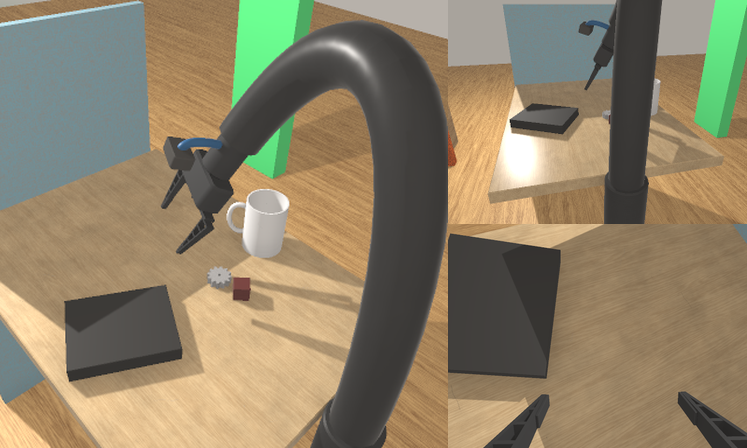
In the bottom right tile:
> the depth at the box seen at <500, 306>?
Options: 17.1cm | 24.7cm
24.7cm
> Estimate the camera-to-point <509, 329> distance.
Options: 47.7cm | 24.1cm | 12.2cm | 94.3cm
24.1cm
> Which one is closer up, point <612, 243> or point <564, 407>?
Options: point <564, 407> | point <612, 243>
point <564, 407>
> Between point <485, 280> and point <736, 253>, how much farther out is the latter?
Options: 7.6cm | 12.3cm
12.3cm
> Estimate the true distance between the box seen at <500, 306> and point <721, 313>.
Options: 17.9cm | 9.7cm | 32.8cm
32.8cm
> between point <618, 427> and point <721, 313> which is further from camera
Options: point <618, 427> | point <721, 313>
point <721, 313>
